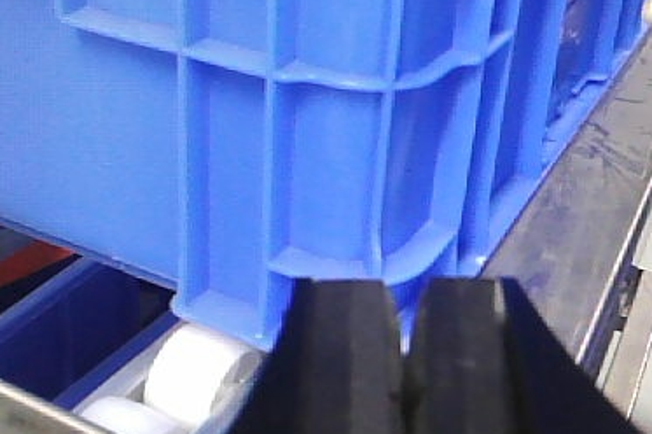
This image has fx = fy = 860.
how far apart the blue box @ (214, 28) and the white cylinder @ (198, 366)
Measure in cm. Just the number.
10.0
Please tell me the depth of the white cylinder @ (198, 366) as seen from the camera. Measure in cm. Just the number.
24.9
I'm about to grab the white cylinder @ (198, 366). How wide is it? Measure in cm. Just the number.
2.4
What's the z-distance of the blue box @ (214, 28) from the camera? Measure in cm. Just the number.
21.7
